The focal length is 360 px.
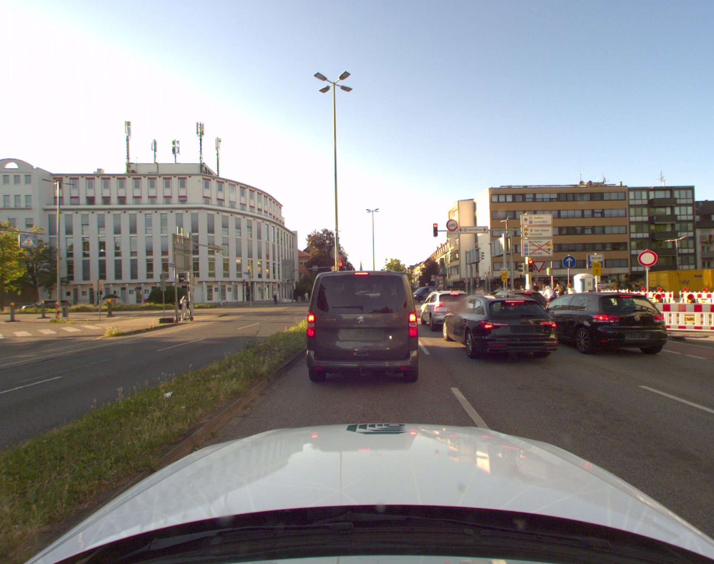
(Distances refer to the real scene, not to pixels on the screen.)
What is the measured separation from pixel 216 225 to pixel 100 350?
172 feet

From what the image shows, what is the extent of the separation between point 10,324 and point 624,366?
38.0 metres

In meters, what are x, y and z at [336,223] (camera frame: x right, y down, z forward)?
(-1.22, -3.46, 21.57)

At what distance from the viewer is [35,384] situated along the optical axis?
6.69 m

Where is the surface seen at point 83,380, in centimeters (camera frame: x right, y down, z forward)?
(-515, 184, 690)

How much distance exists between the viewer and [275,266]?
72375 millimetres

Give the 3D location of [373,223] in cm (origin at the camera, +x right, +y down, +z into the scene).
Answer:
(279, -911, 5651)

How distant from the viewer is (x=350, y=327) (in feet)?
18.5

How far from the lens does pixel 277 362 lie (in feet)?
23.1

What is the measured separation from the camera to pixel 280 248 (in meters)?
75.7

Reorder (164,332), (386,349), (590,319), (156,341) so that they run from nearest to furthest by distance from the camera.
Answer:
(386,349) → (590,319) → (156,341) → (164,332)

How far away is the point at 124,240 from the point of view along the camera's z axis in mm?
58287

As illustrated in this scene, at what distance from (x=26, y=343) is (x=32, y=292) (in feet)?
167

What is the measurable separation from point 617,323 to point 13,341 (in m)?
23.3

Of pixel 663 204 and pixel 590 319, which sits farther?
pixel 663 204

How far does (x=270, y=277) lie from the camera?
69874 mm

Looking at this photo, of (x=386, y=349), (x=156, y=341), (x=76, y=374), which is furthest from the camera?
(x=156, y=341)

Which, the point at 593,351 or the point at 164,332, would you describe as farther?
the point at 164,332

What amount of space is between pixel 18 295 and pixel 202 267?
2491 cm

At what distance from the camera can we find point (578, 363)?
23.1 feet

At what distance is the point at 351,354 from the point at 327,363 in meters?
0.40

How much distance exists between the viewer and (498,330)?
7255 millimetres

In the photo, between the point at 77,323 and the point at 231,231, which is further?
the point at 231,231
